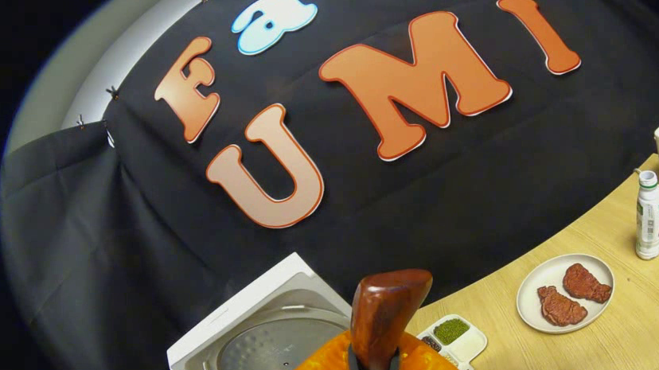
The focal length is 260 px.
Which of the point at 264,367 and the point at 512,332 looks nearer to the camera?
the point at 264,367

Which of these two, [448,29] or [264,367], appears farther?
[448,29]

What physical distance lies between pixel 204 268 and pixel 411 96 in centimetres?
86.1

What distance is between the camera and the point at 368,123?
1.830 feet

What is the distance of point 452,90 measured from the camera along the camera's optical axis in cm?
48.7

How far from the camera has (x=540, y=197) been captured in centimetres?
49.3

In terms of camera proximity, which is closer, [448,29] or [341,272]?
[448,29]

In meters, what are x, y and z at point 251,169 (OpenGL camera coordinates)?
(-0.210, 0.052, -0.665)

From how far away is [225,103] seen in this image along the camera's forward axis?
625 mm

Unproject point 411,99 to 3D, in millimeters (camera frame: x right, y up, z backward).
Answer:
(172, 222, -516)

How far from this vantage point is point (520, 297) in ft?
1.144

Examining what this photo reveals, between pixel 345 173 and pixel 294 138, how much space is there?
16.0 centimetres

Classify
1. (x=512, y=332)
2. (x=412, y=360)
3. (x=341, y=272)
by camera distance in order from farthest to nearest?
(x=341, y=272)
(x=512, y=332)
(x=412, y=360)

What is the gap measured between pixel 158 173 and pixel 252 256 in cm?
47.3

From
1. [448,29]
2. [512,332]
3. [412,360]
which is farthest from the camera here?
[448,29]

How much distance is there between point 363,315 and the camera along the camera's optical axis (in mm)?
80

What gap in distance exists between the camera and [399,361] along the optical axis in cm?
7.7

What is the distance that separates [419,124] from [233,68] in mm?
515

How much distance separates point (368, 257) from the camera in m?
0.662

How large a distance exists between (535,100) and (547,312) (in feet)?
1.785

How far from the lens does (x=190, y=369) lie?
16.9 centimetres

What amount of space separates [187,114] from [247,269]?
23.52 inches

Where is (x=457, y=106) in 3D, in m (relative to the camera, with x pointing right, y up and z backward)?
(0.275, 0.211, -0.495)
